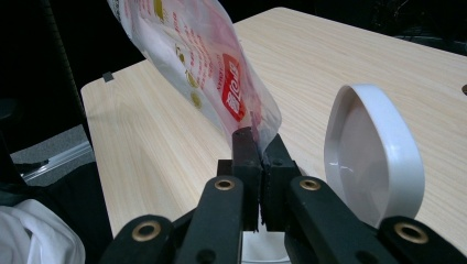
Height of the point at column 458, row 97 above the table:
0.000 m
